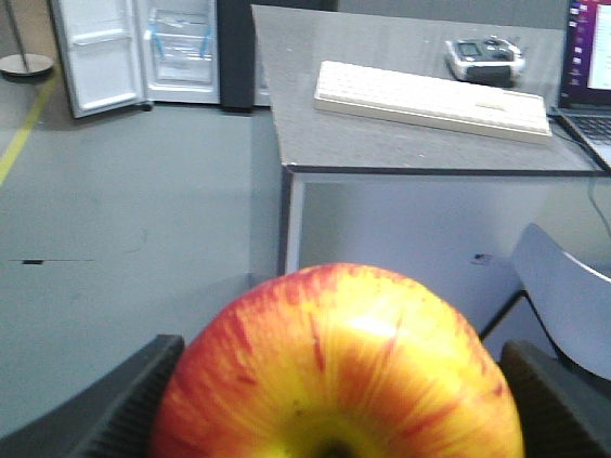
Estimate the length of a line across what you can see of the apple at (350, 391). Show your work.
Actual size ≈ 6.3 cm
Edge pixels: (166, 391), (509, 391)
Size in pixels = 509 − 166 = 343 px
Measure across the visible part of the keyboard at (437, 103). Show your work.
Actual size ≈ 42.8 cm
Edge pixels: (317, 84), (547, 121)
Size in pixels = √((547 − 317)² + (121 − 84)²) = 233 px
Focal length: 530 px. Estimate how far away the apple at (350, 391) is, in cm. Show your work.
Depth = focal length × actual size / size in pixels = 530 × 6.3 / 343 = 9.7 cm
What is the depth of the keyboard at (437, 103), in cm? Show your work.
Depth = focal length × actual size / size in pixels = 530 × 42.8 / 233 = 97.4 cm
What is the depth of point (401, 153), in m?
0.885
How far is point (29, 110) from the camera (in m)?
2.745
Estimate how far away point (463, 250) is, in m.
1.415
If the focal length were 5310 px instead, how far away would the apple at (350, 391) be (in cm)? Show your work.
Depth = focal length × actual size / size in pixels = 5310 × 6.3 / 343 = 97.5 cm
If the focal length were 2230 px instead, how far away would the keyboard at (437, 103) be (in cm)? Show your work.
Depth = focal length × actual size / size in pixels = 2230 × 42.8 / 233 = 409.6 cm
